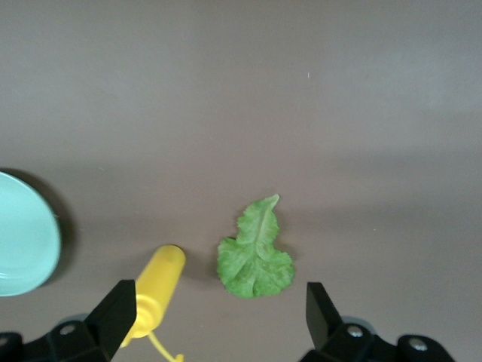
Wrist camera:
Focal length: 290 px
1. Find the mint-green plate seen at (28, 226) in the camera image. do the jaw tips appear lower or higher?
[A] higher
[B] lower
B
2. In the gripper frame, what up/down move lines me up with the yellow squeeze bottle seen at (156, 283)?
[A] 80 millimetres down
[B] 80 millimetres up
A
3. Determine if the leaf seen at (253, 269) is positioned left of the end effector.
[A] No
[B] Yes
A
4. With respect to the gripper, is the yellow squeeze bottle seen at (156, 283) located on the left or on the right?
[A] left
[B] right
A
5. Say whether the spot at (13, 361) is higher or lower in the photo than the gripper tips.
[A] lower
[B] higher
A
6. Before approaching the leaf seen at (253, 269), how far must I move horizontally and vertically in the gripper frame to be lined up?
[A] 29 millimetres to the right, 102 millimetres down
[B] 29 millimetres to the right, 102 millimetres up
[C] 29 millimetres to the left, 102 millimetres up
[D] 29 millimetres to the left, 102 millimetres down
A
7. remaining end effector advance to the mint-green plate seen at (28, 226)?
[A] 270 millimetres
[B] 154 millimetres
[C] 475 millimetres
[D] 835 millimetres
A
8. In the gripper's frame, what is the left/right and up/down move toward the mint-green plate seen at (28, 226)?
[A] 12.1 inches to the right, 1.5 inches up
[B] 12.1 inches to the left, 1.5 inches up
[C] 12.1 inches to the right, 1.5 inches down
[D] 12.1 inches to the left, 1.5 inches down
D
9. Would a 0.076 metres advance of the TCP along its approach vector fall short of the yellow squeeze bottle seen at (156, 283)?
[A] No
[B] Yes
B
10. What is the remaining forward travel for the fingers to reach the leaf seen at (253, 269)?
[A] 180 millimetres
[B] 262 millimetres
B
